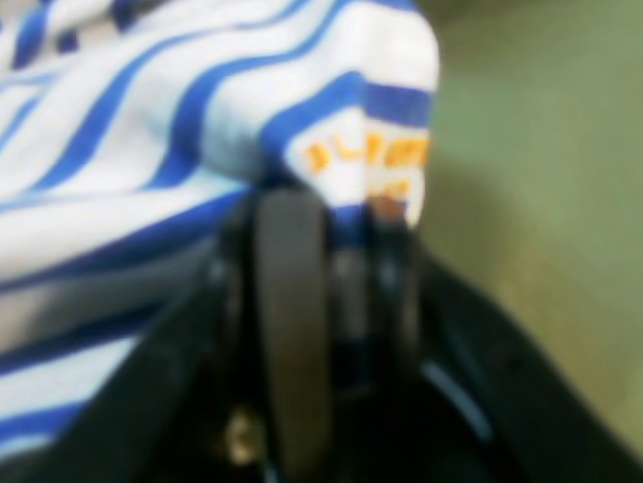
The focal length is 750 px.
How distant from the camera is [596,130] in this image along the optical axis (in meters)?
0.209

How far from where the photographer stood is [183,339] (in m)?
0.088

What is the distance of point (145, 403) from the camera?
77 mm

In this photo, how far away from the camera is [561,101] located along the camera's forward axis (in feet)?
0.700

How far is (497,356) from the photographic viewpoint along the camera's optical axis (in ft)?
0.271

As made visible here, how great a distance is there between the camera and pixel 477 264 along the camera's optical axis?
19.6 cm

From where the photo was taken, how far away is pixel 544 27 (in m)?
0.223

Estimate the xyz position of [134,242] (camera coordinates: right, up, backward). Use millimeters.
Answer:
(-36, 0, -145)

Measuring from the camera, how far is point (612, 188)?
20.2 centimetres

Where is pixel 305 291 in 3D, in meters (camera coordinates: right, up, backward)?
(-0.002, -0.007, -0.097)

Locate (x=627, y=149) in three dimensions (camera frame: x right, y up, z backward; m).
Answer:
(0.084, 0.025, -0.206)

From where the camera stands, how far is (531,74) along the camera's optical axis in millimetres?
217
